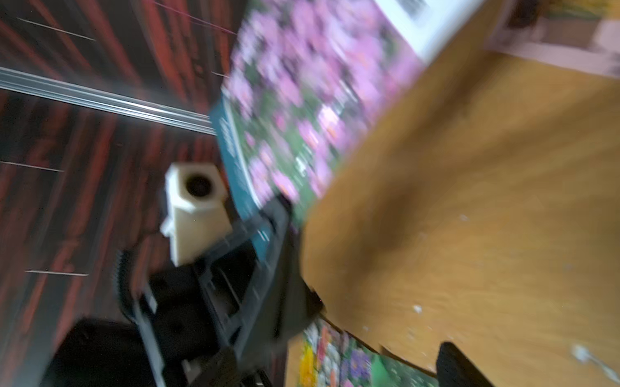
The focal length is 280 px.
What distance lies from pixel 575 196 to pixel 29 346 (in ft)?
3.190

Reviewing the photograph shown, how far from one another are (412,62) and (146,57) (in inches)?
27.11

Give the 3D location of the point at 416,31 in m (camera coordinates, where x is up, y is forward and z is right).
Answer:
(0.054, 0.098, 0.038)

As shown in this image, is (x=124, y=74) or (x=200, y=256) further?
(x=124, y=74)

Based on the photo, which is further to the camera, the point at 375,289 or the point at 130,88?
the point at 130,88

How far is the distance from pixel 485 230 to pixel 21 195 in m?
0.978

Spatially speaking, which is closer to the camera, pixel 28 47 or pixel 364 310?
pixel 364 310

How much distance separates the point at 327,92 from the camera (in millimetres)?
129

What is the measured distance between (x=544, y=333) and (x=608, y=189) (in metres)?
0.069

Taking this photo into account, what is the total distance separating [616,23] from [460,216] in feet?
0.387

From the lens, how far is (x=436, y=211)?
0.217 meters

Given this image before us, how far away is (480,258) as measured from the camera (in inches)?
6.60

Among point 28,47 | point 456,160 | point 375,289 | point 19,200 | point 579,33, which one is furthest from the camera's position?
point 19,200

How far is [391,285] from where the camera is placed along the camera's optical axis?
0.264m

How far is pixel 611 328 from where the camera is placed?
3.94 inches

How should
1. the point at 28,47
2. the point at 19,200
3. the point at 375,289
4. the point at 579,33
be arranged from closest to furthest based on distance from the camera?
1. the point at 579,33
2. the point at 375,289
3. the point at 28,47
4. the point at 19,200

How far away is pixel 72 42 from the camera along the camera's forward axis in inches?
23.98

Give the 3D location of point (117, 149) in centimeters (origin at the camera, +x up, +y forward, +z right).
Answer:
(10.8, 79.5, -51.8)

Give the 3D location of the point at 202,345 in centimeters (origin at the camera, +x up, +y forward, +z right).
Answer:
(-7.5, 14.7, -5.6)

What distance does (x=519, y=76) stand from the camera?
162mm

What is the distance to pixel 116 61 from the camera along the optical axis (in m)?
0.651

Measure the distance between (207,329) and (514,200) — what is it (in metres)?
0.185

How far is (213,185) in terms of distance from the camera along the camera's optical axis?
0.689 ft
